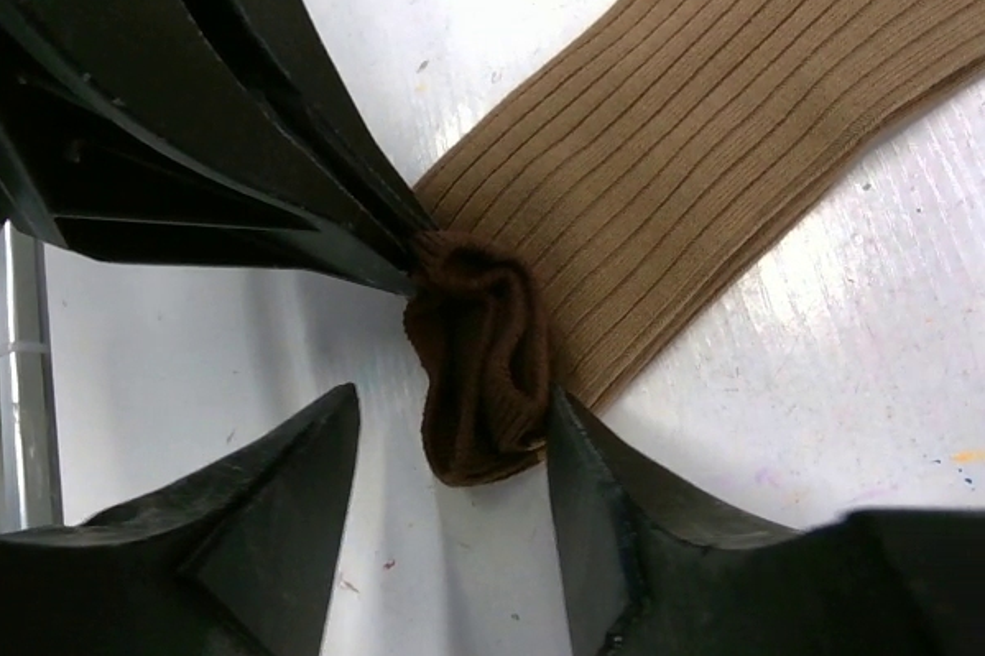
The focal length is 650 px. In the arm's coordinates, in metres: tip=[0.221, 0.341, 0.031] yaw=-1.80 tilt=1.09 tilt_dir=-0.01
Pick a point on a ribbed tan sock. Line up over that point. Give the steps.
Ribbed tan sock: pixel (661, 153)
Spot straight below the gripper: (449, 404)
Offset right in the picture ≈ 0.049 m
Offset up in the picture ≈ 0.060 m
Picture right, in the arm's axes = (cos(yaw), sin(yaw)) = (cos(-1.80), sin(-1.80)) = (-0.227, -0.974)
Picture up, in the arm's axes = (-sin(yaw), cos(yaw)) = (0.974, -0.227)
Move = offset right * picture right + offset up * picture up = 0.049 * (-0.227, -0.974) + 0.060 * (0.974, -0.227) = (0.047, -0.061) m
Target = tip + move = (0.221, 0.341) + (0.047, -0.061) = (0.268, 0.280) m
Length of the move = sqrt(0.047^2 + (-0.061)^2) = 0.077 m
Lined up to begin with (within 0.02 m)? 0.077 >= 0.02, so no
